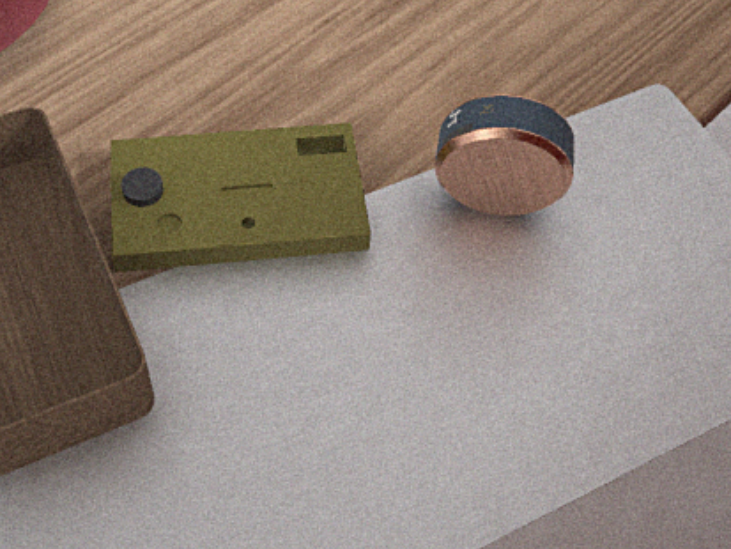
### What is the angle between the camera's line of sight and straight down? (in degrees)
32°

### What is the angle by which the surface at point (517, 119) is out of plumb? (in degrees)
89°

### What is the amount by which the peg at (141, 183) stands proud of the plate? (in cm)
0.7 cm

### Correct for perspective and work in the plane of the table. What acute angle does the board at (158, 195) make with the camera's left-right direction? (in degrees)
8°

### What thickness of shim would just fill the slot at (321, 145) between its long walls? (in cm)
1.5 cm

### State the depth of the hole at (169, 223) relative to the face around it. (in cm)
0.4 cm

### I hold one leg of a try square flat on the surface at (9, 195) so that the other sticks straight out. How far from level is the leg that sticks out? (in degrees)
90°

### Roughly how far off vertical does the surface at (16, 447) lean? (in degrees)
0°

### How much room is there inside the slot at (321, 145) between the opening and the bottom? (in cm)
1.3 cm

